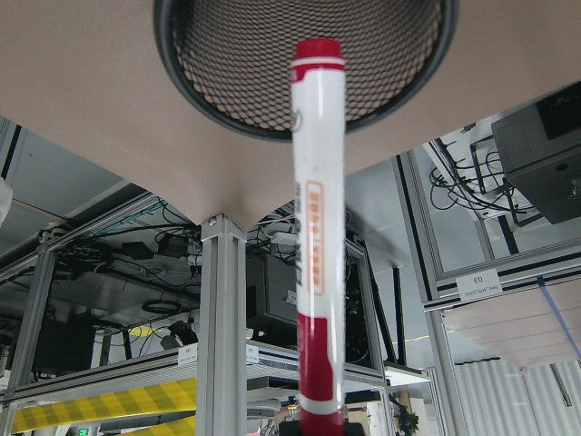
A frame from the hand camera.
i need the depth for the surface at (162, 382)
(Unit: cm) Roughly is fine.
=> Around 133 cm
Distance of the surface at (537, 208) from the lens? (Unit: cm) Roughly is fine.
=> Around 149 cm
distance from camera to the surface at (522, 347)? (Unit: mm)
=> Around 1339 mm
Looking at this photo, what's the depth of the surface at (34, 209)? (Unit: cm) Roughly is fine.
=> Around 185 cm
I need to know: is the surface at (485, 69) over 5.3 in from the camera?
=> Yes
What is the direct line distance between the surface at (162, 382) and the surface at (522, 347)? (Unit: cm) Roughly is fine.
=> Around 115 cm
